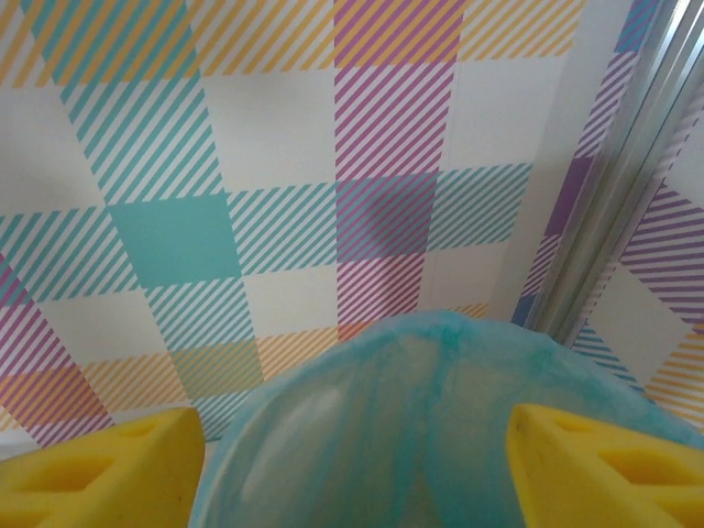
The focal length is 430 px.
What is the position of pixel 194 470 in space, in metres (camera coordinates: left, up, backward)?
(0.032, -0.043, -0.090)

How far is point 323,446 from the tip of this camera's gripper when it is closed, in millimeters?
191

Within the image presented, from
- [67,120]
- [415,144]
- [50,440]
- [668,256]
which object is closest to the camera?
[67,120]

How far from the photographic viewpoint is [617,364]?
1.440ft

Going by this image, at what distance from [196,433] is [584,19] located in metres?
0.360

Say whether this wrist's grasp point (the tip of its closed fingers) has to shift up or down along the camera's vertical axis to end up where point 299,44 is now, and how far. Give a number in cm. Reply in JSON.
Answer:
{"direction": "up", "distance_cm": 17.7}

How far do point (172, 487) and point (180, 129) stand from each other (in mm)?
268

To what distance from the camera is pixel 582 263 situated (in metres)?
0.434

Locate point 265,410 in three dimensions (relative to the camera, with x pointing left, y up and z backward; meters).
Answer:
(0.045, -0.080, -0.238)

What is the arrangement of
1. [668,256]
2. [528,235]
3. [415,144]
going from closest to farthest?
1. [415,144]
2. [668,256]
3. [528,235]

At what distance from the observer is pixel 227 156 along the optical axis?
31.6 cm

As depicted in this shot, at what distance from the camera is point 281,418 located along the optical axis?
0.786ft

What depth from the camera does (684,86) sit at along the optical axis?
0.323 m

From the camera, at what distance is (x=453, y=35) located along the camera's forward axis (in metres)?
0.293

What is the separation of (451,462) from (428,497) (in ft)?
0.131

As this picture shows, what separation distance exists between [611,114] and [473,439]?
0.288m

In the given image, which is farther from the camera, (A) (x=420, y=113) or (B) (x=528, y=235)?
(B) (x=528, y=235)

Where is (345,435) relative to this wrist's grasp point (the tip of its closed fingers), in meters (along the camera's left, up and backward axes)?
(0.002, -0.074, -0.184)

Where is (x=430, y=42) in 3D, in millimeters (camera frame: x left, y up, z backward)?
(-57, 152, -292)

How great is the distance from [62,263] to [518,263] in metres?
0.428

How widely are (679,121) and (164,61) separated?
384 millimetres

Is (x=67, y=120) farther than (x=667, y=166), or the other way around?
(x=667, y=166)

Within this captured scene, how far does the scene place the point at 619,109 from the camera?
0.355m

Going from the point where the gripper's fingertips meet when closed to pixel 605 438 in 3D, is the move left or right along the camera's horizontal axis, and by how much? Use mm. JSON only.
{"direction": "right", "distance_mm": 43}

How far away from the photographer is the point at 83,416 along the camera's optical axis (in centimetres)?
47.4

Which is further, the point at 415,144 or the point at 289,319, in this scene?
the point at 289,319

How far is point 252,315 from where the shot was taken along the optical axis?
1.400ft
